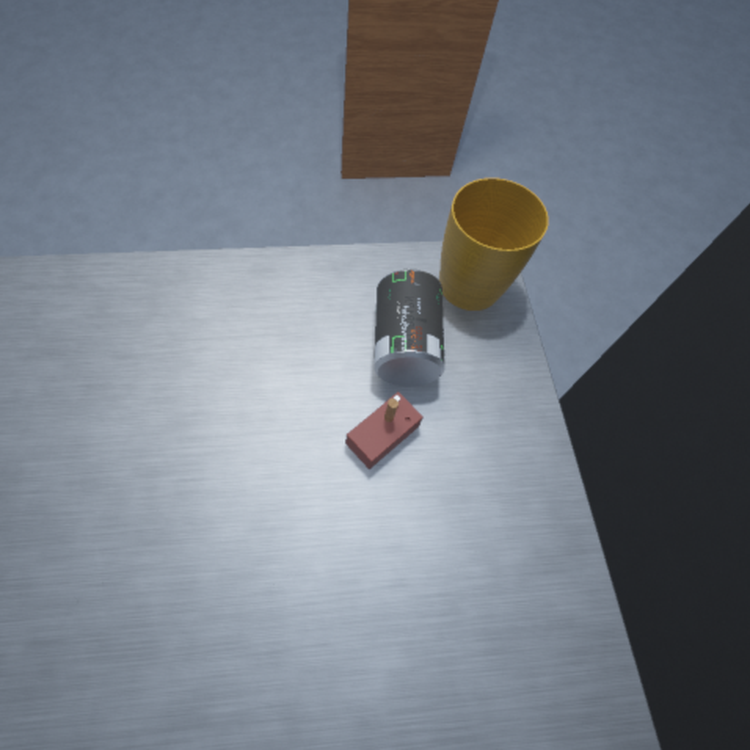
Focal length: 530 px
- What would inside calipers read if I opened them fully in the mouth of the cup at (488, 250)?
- Around 9.6 cm
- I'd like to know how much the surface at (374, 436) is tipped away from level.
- Around 0°
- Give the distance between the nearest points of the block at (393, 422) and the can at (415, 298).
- Around 1.8 cm
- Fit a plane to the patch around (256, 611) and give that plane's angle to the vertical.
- Around 90°
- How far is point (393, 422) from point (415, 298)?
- Around 13.1 cm
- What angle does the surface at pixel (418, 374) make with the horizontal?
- Around 90°
